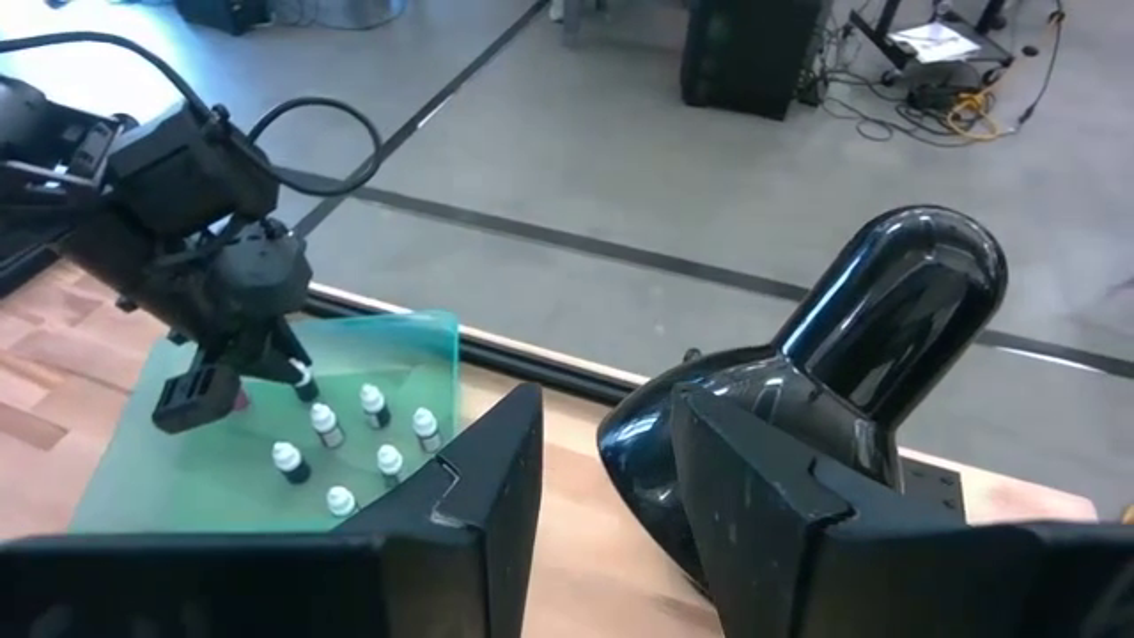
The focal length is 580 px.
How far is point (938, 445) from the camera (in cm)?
145.1
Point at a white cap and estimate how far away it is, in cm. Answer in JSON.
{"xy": [341, 498], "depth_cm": 41.5}
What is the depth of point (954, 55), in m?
2.583
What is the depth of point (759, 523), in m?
0.074
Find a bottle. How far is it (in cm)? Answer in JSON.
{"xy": [376, 410], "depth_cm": 49.2}
